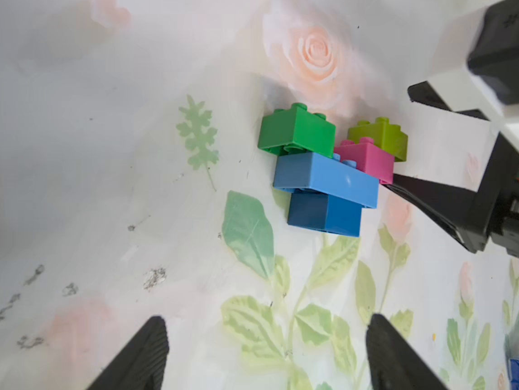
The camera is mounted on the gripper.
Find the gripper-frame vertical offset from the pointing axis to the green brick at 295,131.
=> Up by 2.6 cm.
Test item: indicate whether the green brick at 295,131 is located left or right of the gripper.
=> right
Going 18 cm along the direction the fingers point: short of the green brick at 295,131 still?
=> No.
